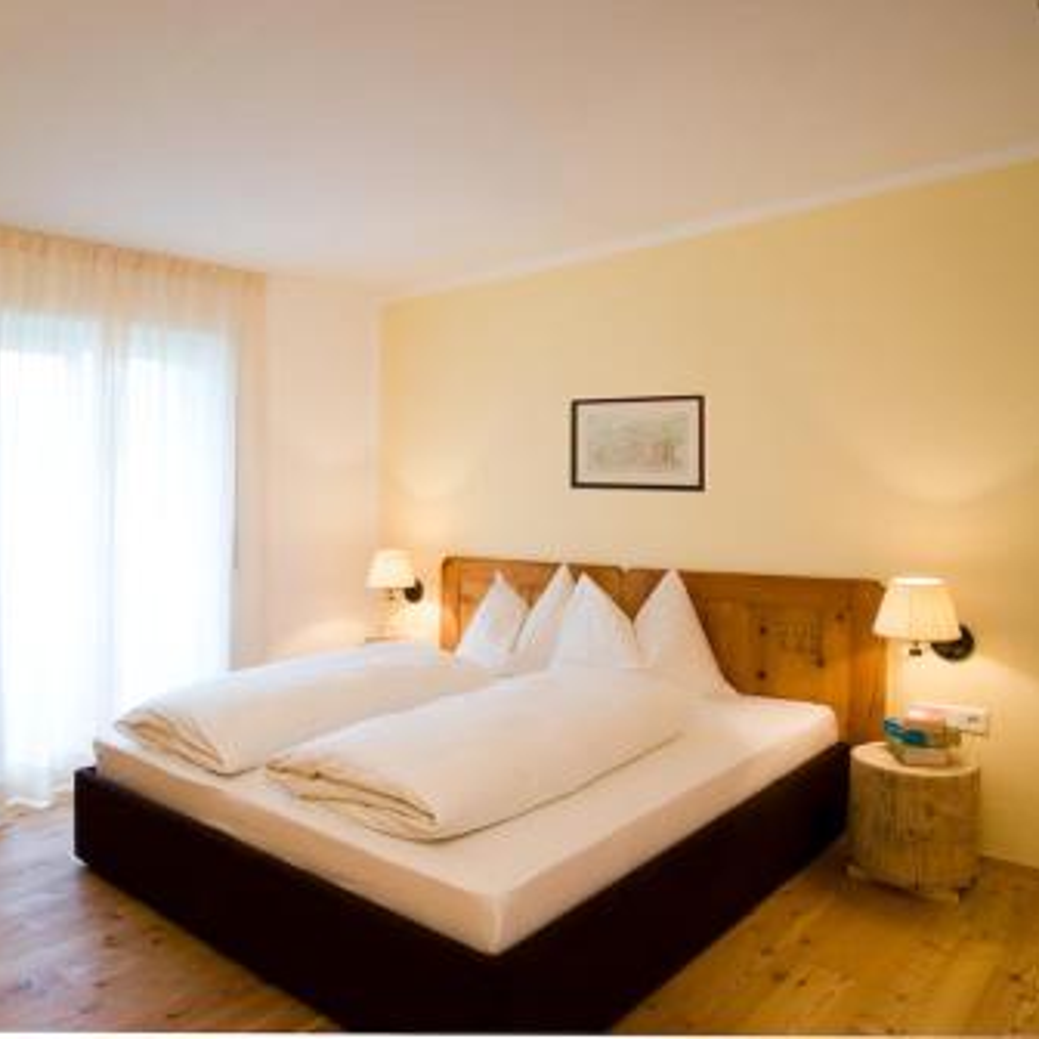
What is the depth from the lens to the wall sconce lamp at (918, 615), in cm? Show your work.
Edge pixels: (874, 633), (973, 633)
Physical size across the line of sight ~ 33.5 cm
Size in the image = 973 - 874 = 99 px
Focal length ~ 860 px
Depth = focal length * physical size / size in the image = 860 * 33.5 / 99 = 291.0 cm
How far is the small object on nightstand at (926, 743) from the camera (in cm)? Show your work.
Edge pixels: (883, 738), (961, 738)
Physical size across the line of sight ~ 26.7 cm
Size in the image = 961 - 883 = 78 px
Depth = focal length * physical size / size in the image = 860 * 26.7 / 78 = 294.4 cm
